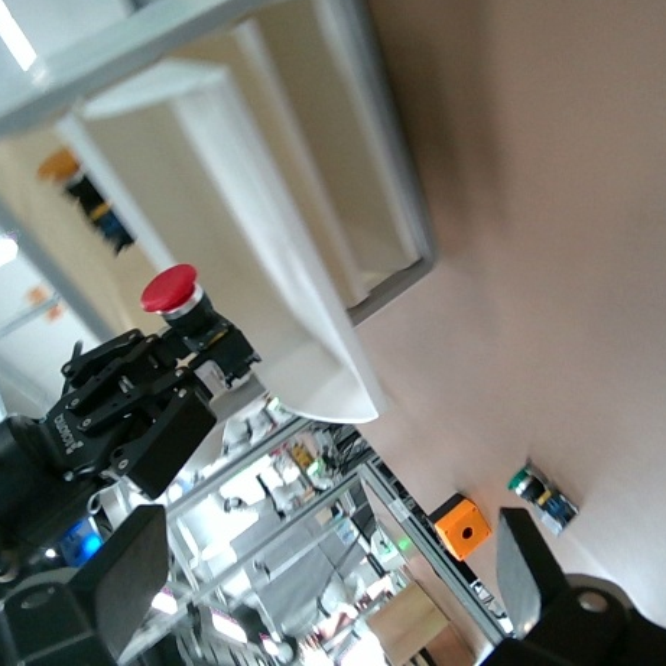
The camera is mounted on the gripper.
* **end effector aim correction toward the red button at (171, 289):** left: 0.120 m; up: 0.068 m
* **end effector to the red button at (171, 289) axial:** 0.214 m
